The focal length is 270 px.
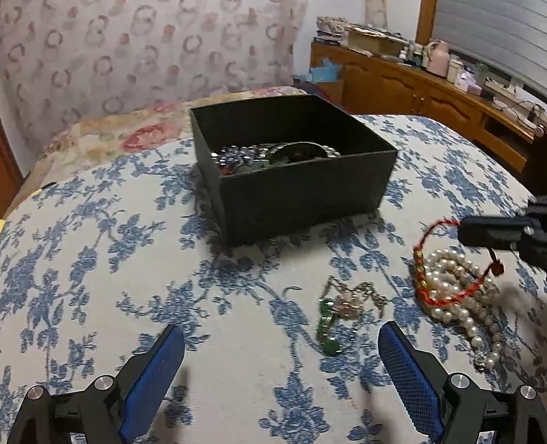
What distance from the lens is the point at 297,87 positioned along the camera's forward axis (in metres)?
1.42

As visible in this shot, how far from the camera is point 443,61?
119.2cm

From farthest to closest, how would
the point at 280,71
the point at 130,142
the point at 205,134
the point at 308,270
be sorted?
the point at 280,71, the point at 130,142, the point at 205,134, the point at 308,270

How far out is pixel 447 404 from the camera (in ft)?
0.18

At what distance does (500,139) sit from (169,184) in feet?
4.47

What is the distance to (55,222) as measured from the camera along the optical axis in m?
0.20

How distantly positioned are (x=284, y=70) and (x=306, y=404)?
90.09 inches

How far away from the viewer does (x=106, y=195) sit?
224 millimetres

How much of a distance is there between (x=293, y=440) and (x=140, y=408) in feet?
0.24

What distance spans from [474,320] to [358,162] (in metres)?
0.13

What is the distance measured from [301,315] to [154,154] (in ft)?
0.77

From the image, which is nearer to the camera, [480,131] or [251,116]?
[251,116]

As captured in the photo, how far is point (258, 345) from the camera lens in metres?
0.13

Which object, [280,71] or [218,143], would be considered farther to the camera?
[280,71]

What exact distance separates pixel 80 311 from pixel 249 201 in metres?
0.13

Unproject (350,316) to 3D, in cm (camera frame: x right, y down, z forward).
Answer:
(4.4, 5.4, 14.4)

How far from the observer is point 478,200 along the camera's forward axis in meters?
0.24

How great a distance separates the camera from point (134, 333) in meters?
0.13

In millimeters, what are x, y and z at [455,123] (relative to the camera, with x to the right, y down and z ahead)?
(912, -536, 1091)

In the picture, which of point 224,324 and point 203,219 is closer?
point 224,324

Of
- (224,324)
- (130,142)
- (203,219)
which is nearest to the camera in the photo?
(224,324)

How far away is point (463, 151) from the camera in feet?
1.09

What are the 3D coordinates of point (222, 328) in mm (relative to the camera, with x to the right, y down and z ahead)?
(-28, 57, 137)
